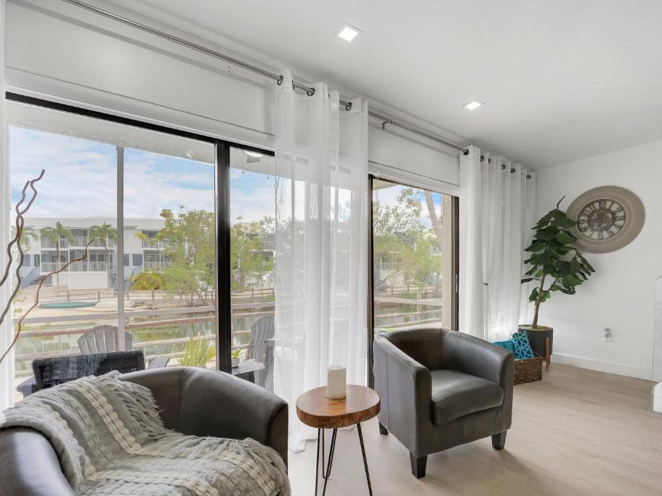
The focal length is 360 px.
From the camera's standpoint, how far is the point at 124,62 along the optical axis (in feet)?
6.30

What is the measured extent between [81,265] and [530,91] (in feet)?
10.4

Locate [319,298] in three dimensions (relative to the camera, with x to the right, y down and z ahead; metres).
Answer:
(-0.08, 0.35, 2.51)

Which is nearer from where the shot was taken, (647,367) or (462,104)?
(462,104)

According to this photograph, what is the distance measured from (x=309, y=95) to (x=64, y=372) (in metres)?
2.11

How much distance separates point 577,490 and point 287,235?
221 centimetres

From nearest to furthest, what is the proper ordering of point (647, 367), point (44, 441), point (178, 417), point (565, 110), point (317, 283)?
1. point (44, 441)
2. point (178, 417)
3. point (317, 283)
4. point (565, 110)
5. point (647, 367)

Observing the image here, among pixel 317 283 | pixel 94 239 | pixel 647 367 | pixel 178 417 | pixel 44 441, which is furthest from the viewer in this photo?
pixel 647 367

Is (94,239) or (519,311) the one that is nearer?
(94,239)

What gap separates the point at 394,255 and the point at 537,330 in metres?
2.07

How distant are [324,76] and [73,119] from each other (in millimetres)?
1525

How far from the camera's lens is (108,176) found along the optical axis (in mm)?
2077

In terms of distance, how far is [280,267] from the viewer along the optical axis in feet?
7.83

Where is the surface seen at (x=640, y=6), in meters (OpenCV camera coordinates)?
(1.57, -1.23, 1.78)

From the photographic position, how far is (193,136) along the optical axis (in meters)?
2.28

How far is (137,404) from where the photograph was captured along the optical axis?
1587mm

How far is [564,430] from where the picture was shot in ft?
8.70

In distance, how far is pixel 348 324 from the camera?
107 inches

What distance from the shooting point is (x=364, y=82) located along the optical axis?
2.62 meters

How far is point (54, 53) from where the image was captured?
1.73 m

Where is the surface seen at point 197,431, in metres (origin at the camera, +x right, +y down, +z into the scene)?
(-0.60, 0.82, 1.66)

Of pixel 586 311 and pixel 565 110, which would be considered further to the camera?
pixel 586 311

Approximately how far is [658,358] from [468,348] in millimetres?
1966
